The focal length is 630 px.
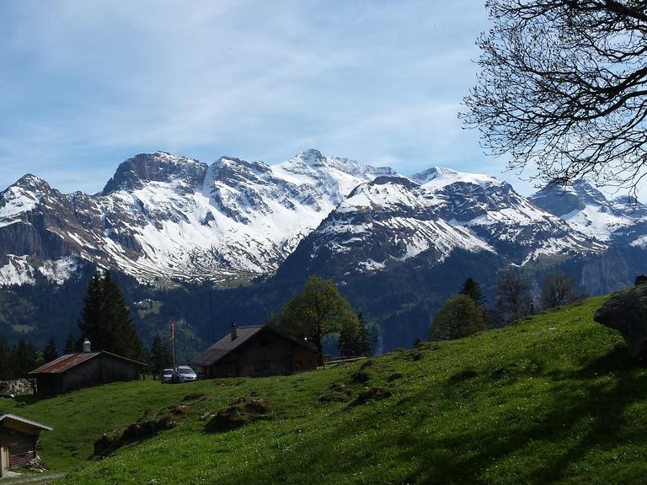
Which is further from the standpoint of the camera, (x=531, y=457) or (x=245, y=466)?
(x=245, y=466)

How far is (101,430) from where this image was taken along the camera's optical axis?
61625 millimetres

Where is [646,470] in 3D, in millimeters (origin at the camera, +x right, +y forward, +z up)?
(6999, 13864, -4944)

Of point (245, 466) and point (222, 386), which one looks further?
point (222, 386)

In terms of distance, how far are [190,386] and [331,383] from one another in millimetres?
29972

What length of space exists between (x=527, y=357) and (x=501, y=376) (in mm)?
1997

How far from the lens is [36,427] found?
60.7 m

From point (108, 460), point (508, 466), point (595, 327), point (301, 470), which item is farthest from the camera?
point (108, 460)

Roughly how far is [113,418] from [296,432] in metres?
42.4

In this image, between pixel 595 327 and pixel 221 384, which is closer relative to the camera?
pixel 595 327

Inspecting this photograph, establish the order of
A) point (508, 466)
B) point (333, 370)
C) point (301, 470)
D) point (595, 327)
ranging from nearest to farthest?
1. point (508, 466)
2. point (301, 470)
3. point (595, 327)
4. point (333, 370)

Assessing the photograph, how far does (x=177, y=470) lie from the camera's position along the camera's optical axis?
25094 mm

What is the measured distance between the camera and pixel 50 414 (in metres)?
73.8

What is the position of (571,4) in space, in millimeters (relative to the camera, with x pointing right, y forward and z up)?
(6220, 15991, 5973)

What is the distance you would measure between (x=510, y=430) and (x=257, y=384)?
36120mm

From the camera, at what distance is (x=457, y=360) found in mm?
35593

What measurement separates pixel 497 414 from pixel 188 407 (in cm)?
2790

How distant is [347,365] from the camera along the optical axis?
192 feet

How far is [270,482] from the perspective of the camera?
20.2m

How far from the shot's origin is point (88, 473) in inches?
1121

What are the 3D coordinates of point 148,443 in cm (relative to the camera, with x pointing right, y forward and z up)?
(-986, 3518, -1133)

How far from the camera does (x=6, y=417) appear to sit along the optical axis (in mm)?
58008

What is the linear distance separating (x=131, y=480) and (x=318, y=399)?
14425 millimetres
